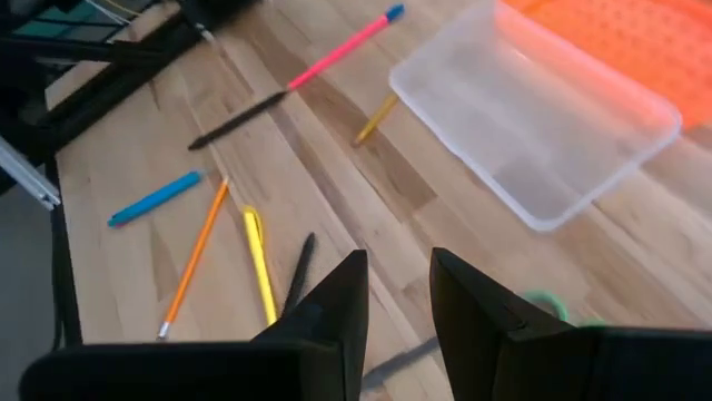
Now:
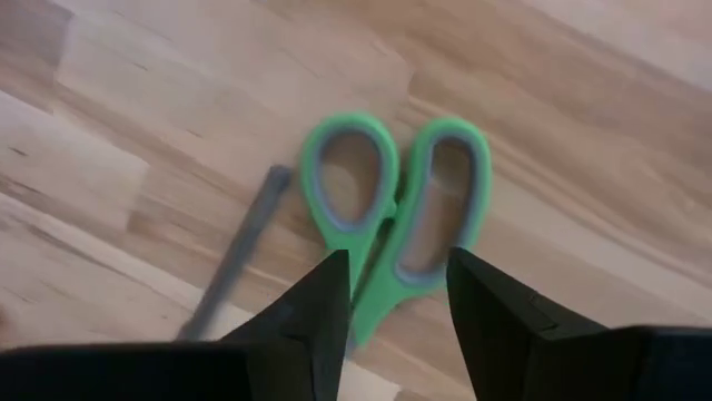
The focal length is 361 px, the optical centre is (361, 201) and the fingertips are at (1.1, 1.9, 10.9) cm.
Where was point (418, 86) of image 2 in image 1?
[590, 299]
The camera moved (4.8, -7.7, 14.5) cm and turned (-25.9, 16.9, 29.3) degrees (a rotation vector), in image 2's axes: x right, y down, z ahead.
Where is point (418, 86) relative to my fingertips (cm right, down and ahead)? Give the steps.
Same point in image 1: (590, 299)
Lens distortion: small
Without the rotation = (590, 299) rotated by (25.9, -16.9, -29.3) degrees = (447, 48)
Disparity in y = 48 - 86 = -38 px
Pixels from centre = 48 - 201 = -153 px
Depth = (focal length × move down - pixels from centre × move ahead) / disparity = (361 × (-7.7) - (-153) × 14.5) / (-38) = (-2779.7 - (-2218.5)) / (-38) = -561.2 / (-38) = 14.8 cm
Right of the camera = (x - centre x) × depth / focal length = (418 - 361) × 14.8 / 361 = 2.3 cm
Down from the camera = (y - centre y) × depth / focal length = (86 - 201) × 14.8 / 361 = -4.7 cm
From the fingertips = (right, down, depth) - fingertips = (2.3, -4.7, 14.8) - (1.1, 1.9, 10.9) = (1.2, -6.6, 3.9) cm
Between the fingers? no
